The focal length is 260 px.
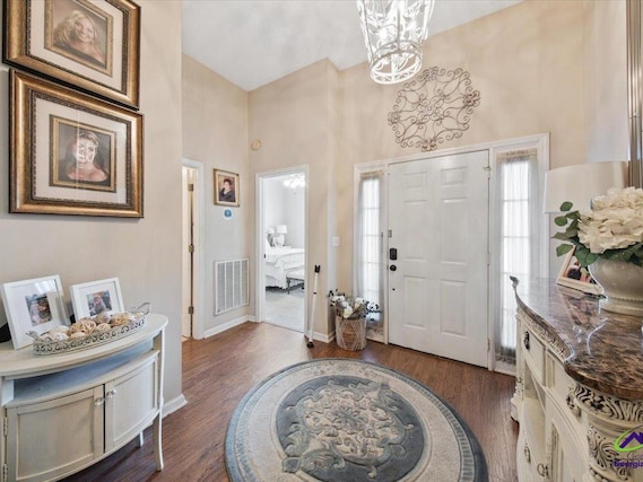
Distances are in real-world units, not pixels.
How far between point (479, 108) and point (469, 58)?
0.52 m

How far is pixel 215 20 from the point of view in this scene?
8.28ft

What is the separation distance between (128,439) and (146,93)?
2038 mm

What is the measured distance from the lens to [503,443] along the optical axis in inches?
66.7

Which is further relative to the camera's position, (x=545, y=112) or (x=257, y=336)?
(x=257, y=336)

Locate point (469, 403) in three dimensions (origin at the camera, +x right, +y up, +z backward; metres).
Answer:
(1.12, -1.24, -2.06)

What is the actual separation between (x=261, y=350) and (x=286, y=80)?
338 cm

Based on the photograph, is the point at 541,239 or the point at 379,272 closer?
the point at 541,239

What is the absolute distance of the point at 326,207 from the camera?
315 centimetres

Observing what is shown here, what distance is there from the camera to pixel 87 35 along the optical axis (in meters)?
1.44

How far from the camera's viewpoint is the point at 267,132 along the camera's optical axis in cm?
360

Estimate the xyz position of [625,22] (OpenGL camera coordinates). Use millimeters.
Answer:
(1704, 1234, -1552)

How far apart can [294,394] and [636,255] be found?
2112mm

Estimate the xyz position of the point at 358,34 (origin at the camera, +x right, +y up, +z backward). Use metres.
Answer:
(0.38, 2.16, -2.76)

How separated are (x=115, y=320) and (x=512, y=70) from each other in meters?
3.54

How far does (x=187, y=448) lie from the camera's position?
158cm

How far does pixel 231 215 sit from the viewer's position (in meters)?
3.52

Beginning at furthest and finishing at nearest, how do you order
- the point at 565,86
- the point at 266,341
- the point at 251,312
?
1. the point at 251,312
2. the point at 266,341
3. the point at 565,86

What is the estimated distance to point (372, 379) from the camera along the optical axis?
2.33 m

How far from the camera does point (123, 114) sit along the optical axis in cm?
159

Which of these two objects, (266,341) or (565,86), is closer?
(565,86)

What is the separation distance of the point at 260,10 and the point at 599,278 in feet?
10.3

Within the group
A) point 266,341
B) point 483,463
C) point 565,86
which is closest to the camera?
point 483,463
